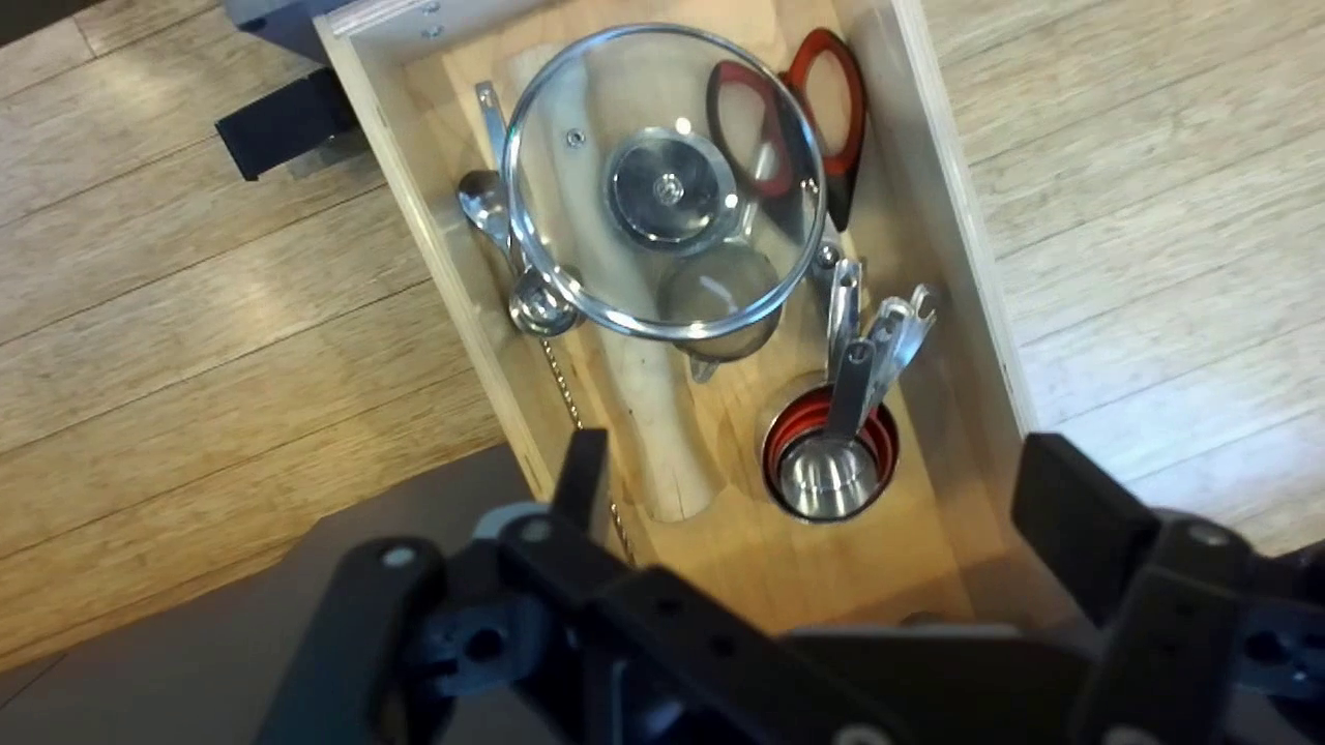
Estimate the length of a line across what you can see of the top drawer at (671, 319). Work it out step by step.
Real size ≈ 26.6 cm
Edge pixels: (476, 369), (985, 240)
Apparent size = sqrt((985 - 476)^2 + (369 - 240)^2) = 525 px
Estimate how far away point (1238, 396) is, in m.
1.09
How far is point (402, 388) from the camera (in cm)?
112.5
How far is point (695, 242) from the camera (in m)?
0.42
